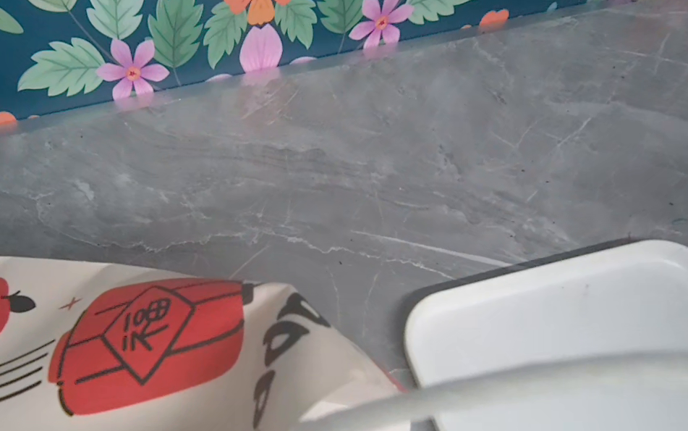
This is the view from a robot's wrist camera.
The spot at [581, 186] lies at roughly 42.6 centimeters from the camera.
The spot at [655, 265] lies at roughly 38.1 centimeters from the camera.
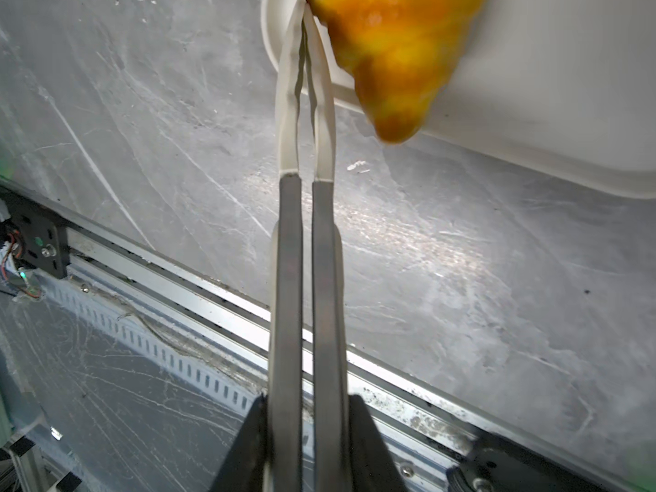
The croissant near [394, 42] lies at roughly 10.6 centimeters from the camera.
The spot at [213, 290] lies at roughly 26.4 centimeters from the camera.
